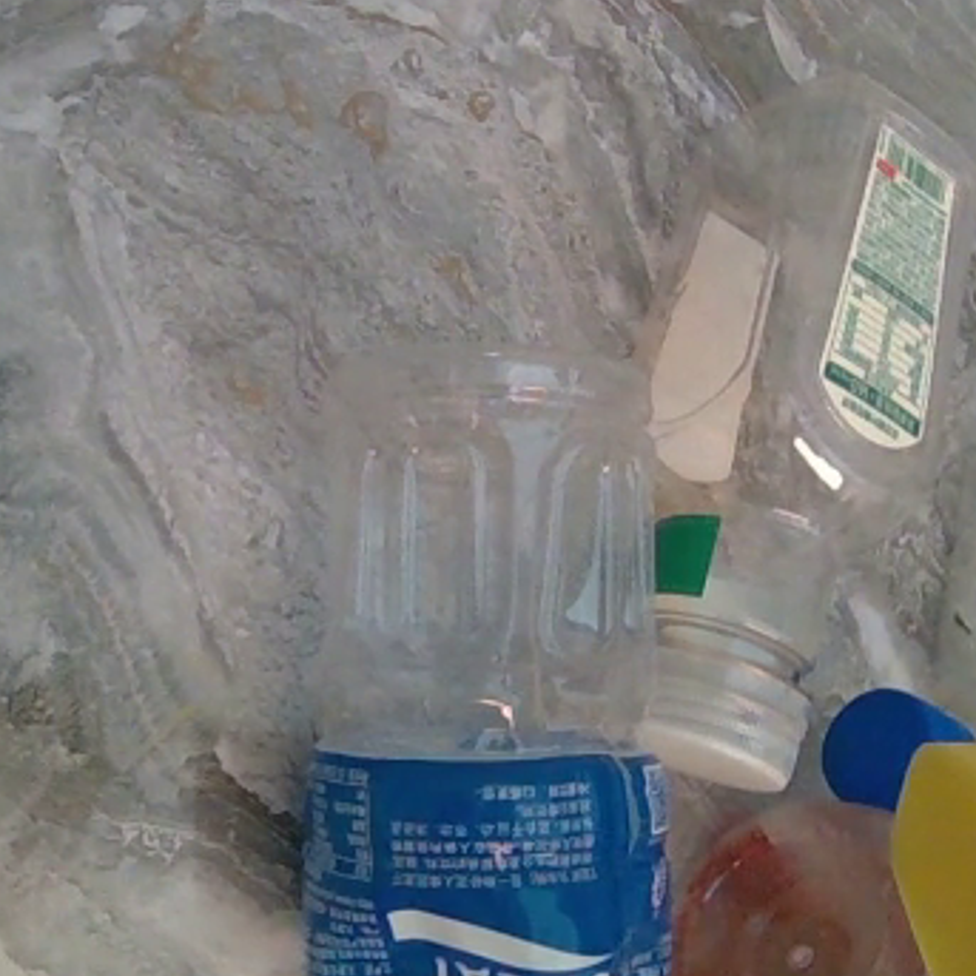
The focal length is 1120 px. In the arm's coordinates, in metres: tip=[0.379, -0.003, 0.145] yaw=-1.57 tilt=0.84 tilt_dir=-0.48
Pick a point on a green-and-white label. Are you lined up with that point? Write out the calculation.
Green-and-white label: pixel (889, 274)
Spot straight below the gripper: (29, 750)
Gap right in the image ~ 0.168 m
Gap up in the image ~ 0.099 m
Image right, in the arm's axes = (cos(yaw), sin(yaw)) = (cos(-1.57), sin(-1.57)) = (0.001, -1.000)
Image up, in the arm's axes = (-sin(yaw), cos(yaw)) = (1.000, 0.001)
Move = gap right * image right + gap up * image up = 0.168 * (0.001, -1.000) + 0.099 * (1.000, 0.001) = (0.099, -0.168) m
Goal = tip + move = (0.379, -0.003) + (0.099, -0.168) = (0.478, -0.171) m
Distance to move = sqrt(0.099**2 + (-0.168)**2) = 0.195 m
Lined up (within 0.02 m)? 0.195 >= 0.02, so no
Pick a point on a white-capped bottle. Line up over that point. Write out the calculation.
White-capped bottle: pixel (721, 701)
Spot straight below the gripper: (29, 750)
Gap right in the image ~ 0.127 m
Gap up in the image ~ 0.008 m
Image right, in the arm's axes = (cos(yaw), sin(yaw)) = (cos(-1.57), sin(-1.57)) = (0.001, -1.000)
Image up, in the arm's axes = (-sin(yaw), cos(yaw)) = (1.000, 0.001)
Move = gap right * image right + gap up * image up = 0.127 * (0.001, -1.000) + 0.008 * (1.000, 0.001) = (0.008, -0.127) m
Goal = tip + move = (0.379, -0.003) + (0.008, -0.127) = (0.387, -0.130) m
Distance to move = sqrt(0.008**2 + (-0.127)**2) = 0.127 m
Lined up before moving (within 0.02 m)? 0.127 >= 0.02, so no
